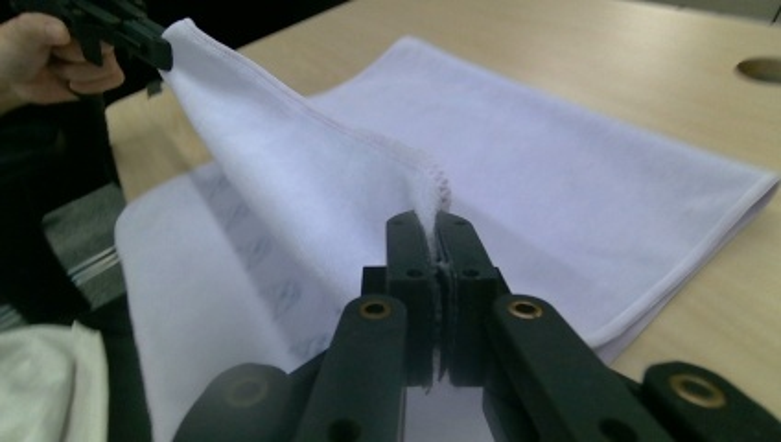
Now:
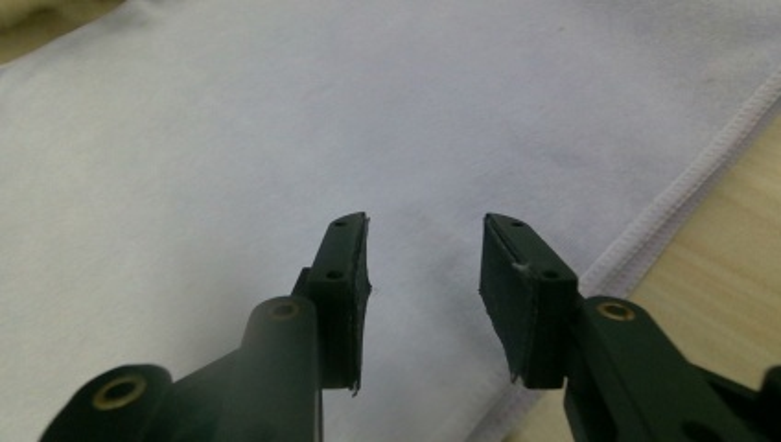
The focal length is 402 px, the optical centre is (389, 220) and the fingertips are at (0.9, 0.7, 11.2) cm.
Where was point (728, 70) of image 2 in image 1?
[700, 207]
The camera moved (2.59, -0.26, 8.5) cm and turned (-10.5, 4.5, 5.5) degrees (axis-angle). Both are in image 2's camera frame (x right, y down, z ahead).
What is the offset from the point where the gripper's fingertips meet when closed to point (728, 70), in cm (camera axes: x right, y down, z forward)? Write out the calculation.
Match in image 1: (700, 207)
Lens distortion: small
Without the rotation = (700, 207) rotated by (10.5, -4.5, -5.5) degrees = (654, 107)
Disparity in x = 654 - 728 = -74 px
Pixels from centre = 654 - 389 = 265 px
Depth = (focal length × move right - pixels from centre × move ahead) / disparity = (402 × 2.59 - 265 × 8.5) / (-74) = (1041.18 - 2252.5) / (-74) = -1211.32 / (-74) = 16.4 cm
Right of the camera ≈ 14.0 cm
Down from the camera ≈ -6.2 cm
Offset = (right, down, depth) - fingertips = (14.0, -6.2, 16.4) - (0.9, 0.7, 11.2) = (13.1, -6.9, 5.2) cm
Between the fingers? no
